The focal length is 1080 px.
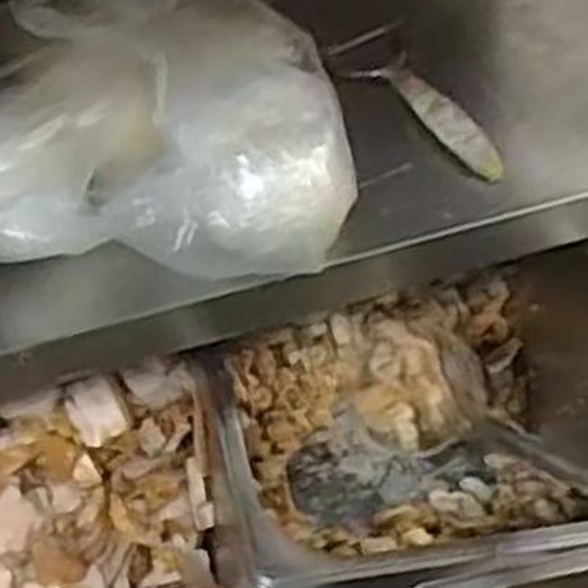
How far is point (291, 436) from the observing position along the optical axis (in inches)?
31.86

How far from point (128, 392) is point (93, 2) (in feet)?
0.864

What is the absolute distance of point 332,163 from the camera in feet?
1.876

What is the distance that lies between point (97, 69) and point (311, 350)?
1.017 ft

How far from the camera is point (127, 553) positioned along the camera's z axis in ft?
2.329

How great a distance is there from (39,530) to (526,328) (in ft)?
1.258

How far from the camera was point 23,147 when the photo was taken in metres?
0.562

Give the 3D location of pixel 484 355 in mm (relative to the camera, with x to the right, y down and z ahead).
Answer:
(141, 48, 845)

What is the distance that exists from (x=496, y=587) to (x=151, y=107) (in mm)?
321

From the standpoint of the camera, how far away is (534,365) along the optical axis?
82.3cm

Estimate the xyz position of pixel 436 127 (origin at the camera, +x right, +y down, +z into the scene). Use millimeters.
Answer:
(81, -96, 677)

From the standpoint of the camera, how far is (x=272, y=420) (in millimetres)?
808

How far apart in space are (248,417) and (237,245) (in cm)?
26.1

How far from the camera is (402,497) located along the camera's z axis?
78.1cm

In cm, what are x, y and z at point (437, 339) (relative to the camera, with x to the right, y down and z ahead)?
(8.8, 3.0, 69.5)

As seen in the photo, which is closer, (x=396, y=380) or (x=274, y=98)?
(x=274, y=98)

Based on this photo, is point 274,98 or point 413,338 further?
point 413,338

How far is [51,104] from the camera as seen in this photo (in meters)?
0.578

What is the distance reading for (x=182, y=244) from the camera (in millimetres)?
565
